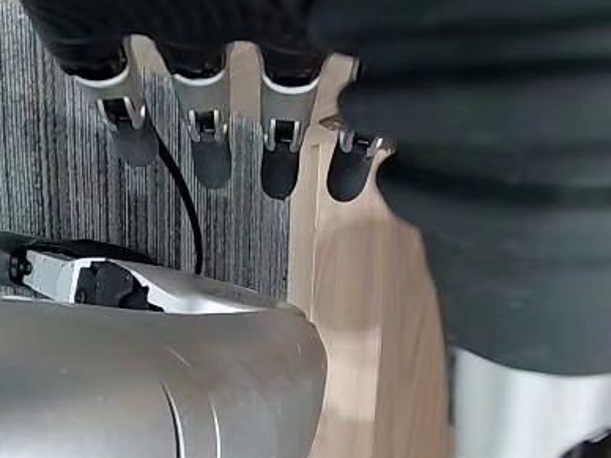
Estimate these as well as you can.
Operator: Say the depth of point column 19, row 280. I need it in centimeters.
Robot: The camera is 45.3 centimeters from point column 19, row 280.
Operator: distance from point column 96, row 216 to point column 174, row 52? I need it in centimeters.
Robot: I'd say 44.5 centimeters.
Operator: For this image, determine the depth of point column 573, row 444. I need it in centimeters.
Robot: Depth: 6.9 centimeters.
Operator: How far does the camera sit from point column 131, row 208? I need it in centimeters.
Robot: That's 54.8 centimeters.
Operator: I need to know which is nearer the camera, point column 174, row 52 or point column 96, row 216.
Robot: Should be point column 174, row 52.
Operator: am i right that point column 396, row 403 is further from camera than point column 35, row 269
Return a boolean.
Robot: True
